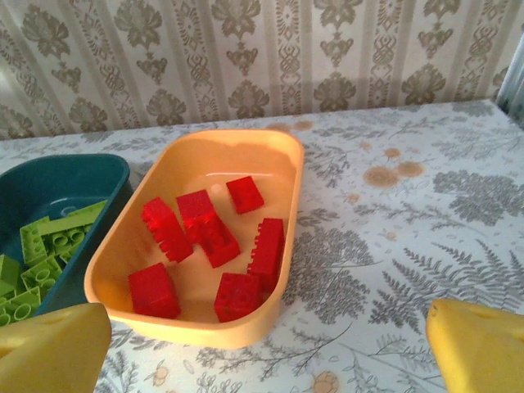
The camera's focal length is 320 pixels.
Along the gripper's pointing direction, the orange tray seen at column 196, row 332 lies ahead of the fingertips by 8 cm.
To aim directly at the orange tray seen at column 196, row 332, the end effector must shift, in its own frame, down.
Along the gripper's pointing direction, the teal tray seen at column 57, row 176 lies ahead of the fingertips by 30 cm.
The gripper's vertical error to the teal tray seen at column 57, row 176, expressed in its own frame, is 7 cm down.
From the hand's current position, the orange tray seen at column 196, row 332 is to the left.
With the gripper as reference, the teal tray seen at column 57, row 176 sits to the left.
